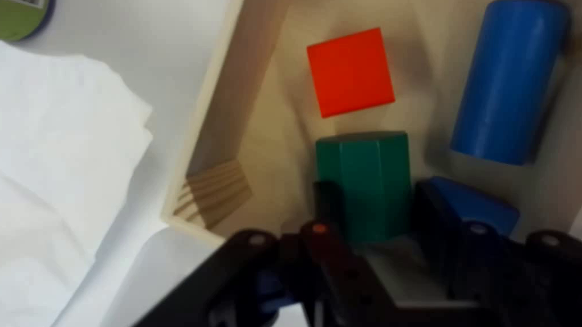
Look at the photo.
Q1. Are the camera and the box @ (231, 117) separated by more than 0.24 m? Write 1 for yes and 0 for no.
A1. 0

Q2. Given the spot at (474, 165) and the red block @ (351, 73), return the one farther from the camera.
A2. The spot at (474, 165).

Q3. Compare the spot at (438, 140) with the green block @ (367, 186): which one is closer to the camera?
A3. The green block @ (367, 186).

